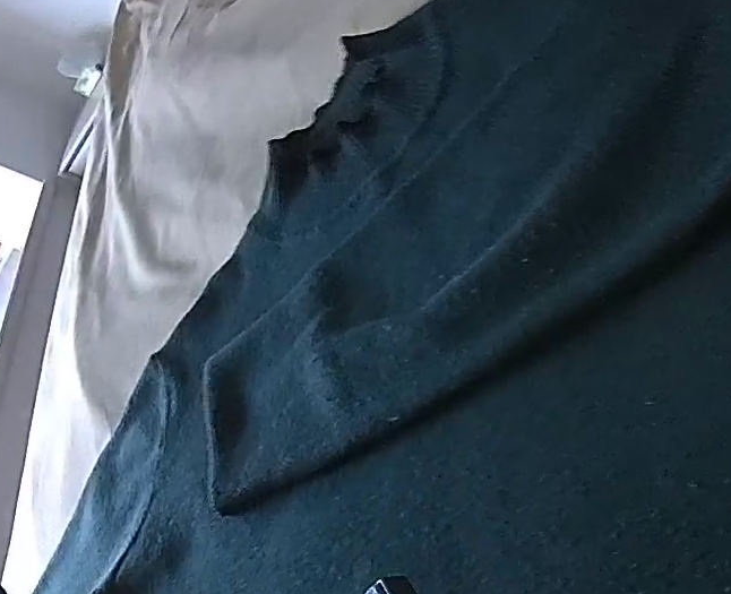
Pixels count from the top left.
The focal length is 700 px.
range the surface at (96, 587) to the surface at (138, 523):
2in
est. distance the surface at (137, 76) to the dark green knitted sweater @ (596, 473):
39in
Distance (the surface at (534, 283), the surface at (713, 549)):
4in
